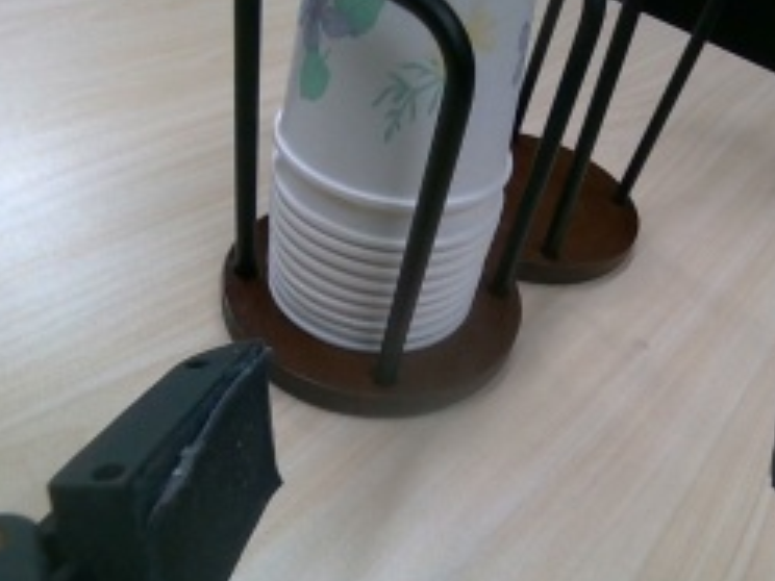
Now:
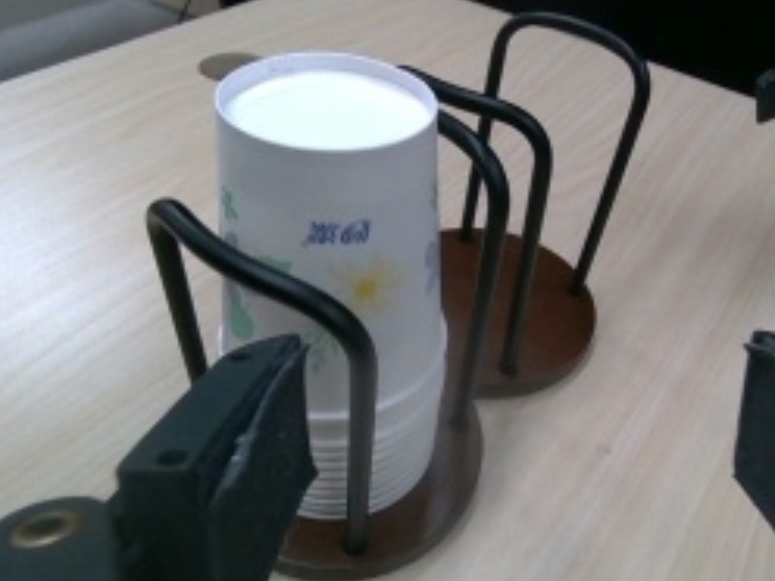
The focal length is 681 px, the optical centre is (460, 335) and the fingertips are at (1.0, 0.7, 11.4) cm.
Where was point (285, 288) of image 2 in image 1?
out of view
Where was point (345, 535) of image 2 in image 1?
[376, 367]
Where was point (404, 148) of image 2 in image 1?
out of view
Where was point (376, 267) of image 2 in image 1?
[475, 17]
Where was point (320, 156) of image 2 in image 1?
out of view
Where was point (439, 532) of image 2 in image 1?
[469, 386]
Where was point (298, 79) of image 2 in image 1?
out of view
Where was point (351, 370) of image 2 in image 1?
[438, 129]
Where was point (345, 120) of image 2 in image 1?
out of view
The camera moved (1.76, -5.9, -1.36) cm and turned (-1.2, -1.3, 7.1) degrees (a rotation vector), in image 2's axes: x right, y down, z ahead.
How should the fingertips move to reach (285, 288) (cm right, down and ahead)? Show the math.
Same point in image 1: out of view, so can't triangulate
Depth by eye ≈ 14.1 cm
Right of the camera = (x - centre x) * depth / focal length = (285 - 460) * 14.1 / 681 = -3.6 cm
Down from the camera = (y - centre y) * depth / focal length = (288 - 335) * 14.1 / 681 = -1.0 cm
Offset = (right, down, depth) - fingertips = (-3.6, -1.0, 14.1) - (1.0, 0.7, 11.4) = (-4.6, -1.7, 2.7) cm
Is that point where the fingertips would close? no
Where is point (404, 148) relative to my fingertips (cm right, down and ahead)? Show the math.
Same point in image 1: out of view, so can't triangulate
Depth by eye ≈ 15.7 cm
Right of the camera = (x - centre x) * depth / focal length = (404 - 460) * 15.7 / 681 = -1.3 cm
Down from the camera = (y - centre y) * depth / focal length = (148 - 335) * 15.7 / 681 = -4.3 cm
Offset = (right, down, depth) - fingertips = (-1.3, -4.3, 15.7) - (1.0, 0.7, 11.4) = (-2.3, -5.0, 4.3) cm
Is that point where the fingertips would close? no
